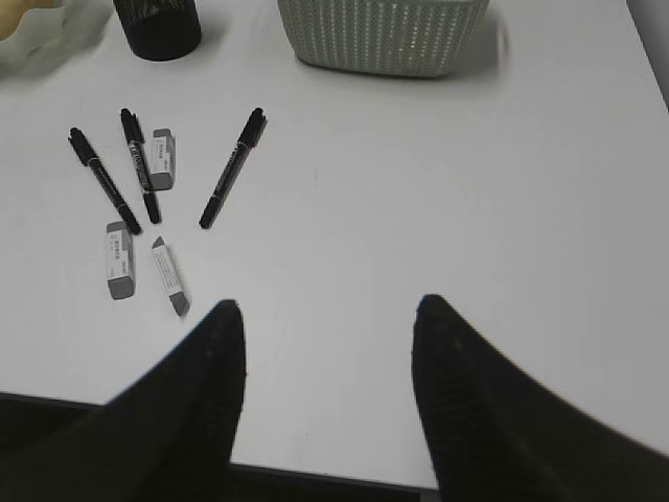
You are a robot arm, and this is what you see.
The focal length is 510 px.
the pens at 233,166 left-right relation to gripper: Left.
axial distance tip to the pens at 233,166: 31.2 cm.
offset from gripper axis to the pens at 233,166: Left by 7.6 cm, down by 5.4 cm.
